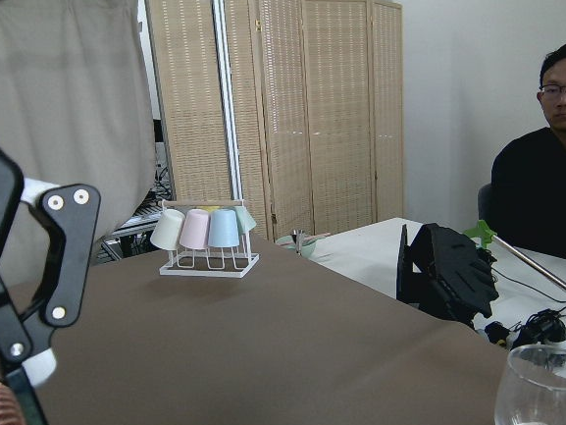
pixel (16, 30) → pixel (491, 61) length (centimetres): 239
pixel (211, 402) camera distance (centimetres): 66
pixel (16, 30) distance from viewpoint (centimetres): 156
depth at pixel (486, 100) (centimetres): 271
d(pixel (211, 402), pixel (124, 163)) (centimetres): 136
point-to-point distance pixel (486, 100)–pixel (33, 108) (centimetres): 238
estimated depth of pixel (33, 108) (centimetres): 163
